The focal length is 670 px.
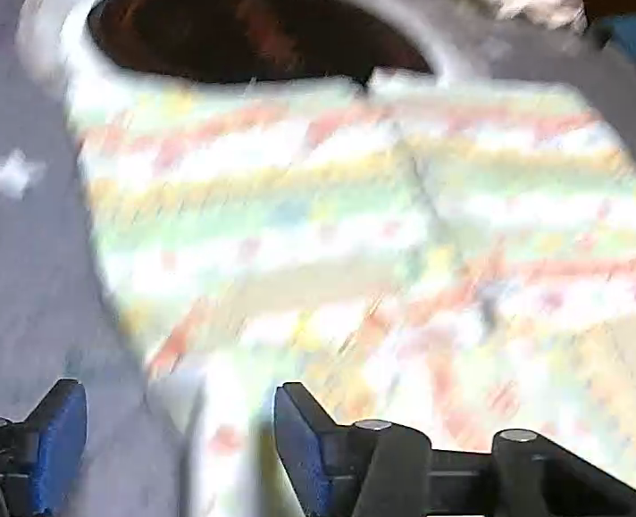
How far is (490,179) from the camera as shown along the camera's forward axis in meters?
0.34

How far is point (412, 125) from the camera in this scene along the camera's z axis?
0.36m

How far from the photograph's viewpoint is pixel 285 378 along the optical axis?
21.6 centimetres

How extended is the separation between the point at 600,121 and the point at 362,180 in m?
0.21

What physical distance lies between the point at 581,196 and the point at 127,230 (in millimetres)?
247

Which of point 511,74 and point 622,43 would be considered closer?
point 511,74

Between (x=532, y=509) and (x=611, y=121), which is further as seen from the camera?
(x=611, y=121)

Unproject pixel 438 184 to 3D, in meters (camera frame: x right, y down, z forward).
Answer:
(0.060, -0.036, 0.326)

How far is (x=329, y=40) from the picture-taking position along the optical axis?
443mm

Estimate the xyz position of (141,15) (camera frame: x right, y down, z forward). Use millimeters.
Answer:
(-115, -165, 416)

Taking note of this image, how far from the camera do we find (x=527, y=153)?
14.60 inches

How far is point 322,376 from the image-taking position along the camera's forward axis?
22.1 cm

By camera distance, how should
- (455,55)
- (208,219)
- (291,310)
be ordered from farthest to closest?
(455,55) → (208,219) → (291,310)

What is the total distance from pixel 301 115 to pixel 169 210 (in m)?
0.11

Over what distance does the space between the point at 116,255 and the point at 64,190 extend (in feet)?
0.17

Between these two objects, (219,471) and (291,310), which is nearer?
(219,471)

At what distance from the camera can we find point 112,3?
420 millimetres

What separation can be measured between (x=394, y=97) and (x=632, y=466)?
248mm

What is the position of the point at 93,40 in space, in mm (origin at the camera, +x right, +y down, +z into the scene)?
(-135, -135, 376)

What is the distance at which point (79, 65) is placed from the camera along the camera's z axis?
0.35 metres

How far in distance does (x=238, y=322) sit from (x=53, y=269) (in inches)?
2.95

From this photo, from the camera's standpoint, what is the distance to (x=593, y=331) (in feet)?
0.90

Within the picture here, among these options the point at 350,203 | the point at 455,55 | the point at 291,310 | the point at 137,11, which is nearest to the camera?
the point at 291,310
